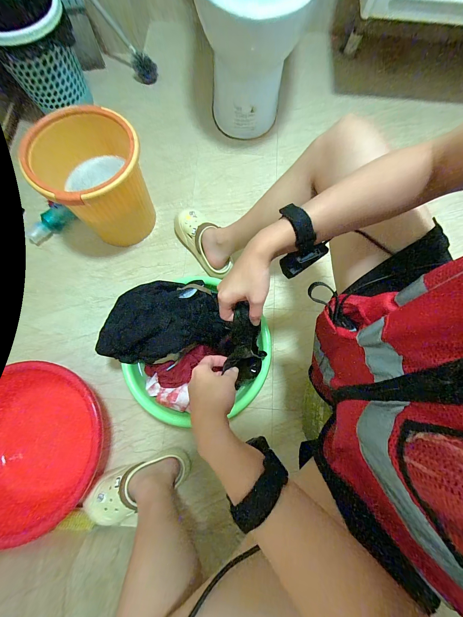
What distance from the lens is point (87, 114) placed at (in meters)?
0.607

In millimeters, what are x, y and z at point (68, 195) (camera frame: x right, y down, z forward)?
(-358, -248, 542)

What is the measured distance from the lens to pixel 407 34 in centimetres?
96.3

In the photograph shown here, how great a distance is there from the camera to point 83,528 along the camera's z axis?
563mm

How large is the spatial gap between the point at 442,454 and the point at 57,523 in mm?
735

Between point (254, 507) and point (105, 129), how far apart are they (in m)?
0.844

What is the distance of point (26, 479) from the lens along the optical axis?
58.2cm

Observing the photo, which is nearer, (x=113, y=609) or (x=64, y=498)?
(x=113, y=609)

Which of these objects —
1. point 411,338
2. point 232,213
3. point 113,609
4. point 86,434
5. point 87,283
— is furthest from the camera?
point 232,213

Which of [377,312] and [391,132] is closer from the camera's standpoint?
[377,312]

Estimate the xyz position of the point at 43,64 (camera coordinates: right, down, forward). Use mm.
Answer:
(-570, -736, 745)

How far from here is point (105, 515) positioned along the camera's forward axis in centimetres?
56.6

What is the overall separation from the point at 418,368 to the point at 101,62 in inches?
56.00

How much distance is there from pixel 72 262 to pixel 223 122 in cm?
72.6

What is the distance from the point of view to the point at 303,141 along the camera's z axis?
0.938 m

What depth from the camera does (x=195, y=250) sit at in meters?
0.763

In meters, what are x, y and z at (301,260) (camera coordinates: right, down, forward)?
(0.098, -0.067, 0.347)

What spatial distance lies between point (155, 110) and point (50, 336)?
1.030m

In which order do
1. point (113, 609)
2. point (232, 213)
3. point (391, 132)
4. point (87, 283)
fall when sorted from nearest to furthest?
point (113, 609) < point (87, 283) < point (232, 213) < point (391, 132)

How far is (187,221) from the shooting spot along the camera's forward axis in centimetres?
74.9

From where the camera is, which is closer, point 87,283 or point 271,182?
point 87,283

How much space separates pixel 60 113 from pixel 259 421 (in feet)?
3.086

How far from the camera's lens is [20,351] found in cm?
68.6
